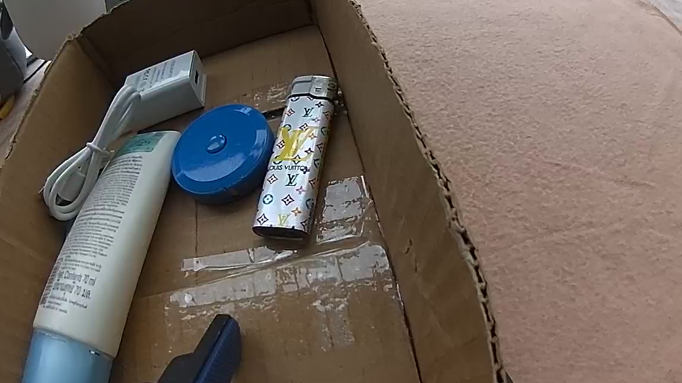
Any idea how far the white tube near (106, 231) is from the blue round case near (223, 163) in cm?
Answer:
6.2
which of the white tube near (106, 231) and the blue round case near (223, 163) does the camera see from farther away
Answer:
blue round case
Hey, how wide's the patterned lighter near (293, 165) in cm?
Answer:
2.4
Using depth, how far is the patterned lighter near (293, 165) from the cardboard box near (457, 231) in cm?
Answer:
9.4
